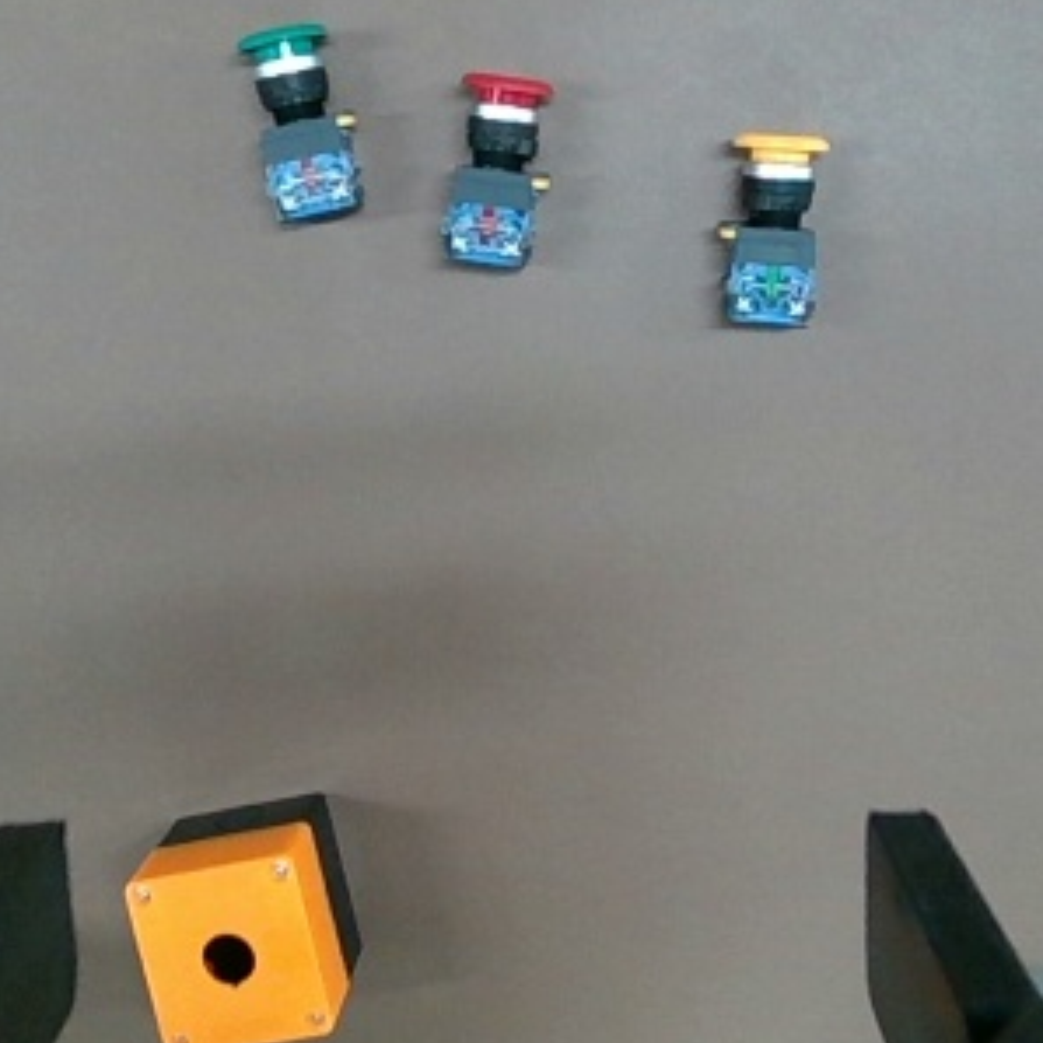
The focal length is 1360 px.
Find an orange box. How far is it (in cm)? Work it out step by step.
Pixel: (243, 911)
Edge pixels: (217, 814), (272, 1042)
Apparent size = √((272 - 217)² + (1042 - 814)²) = 235 px
Physical size ≈ 9.6 cm
Depth = focal length · physical size / apparent size = 1360 · 9.6 / 235 = 55.6 cm
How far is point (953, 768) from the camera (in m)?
0.591
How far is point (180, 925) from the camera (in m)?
0.548
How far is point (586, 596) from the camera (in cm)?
59.2
